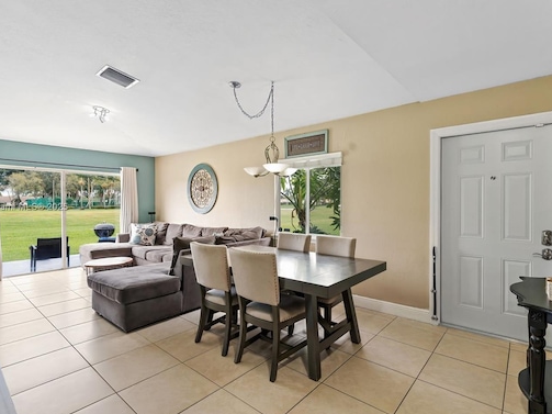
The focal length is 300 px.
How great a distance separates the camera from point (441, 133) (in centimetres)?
316

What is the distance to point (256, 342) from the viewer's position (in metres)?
2.90

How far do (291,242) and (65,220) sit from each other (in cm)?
500

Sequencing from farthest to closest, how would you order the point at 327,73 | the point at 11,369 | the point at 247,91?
1. the point at 247,91
2. the point at 327,73
3. the point at 11,369

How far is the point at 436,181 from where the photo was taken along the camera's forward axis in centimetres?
319

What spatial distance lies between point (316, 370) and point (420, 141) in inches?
102

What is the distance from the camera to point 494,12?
194cm

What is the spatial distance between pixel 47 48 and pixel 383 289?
452 centimetres

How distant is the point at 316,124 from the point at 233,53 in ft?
5.47

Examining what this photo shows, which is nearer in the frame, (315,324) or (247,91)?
(315,324)

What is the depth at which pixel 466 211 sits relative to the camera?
121 inches

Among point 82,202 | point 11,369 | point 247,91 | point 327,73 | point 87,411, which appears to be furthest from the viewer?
point 82,202

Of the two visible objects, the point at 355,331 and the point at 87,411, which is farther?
the point at 355,331

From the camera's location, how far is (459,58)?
8.06 ft

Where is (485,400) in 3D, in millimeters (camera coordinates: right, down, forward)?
(1430, 1317, 2011)

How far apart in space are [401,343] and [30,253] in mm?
6488

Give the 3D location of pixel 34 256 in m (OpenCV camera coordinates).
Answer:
(-4.48, 0.92, 5.57)

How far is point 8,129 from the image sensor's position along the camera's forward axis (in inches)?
192

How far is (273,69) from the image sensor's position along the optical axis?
319 centimetres

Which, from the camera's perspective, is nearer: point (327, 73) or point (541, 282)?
point (541, 282)

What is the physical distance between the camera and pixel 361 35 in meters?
2.27

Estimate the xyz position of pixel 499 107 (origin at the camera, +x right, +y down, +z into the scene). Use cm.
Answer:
(216, -96, 285)

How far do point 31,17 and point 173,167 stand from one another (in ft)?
14.3
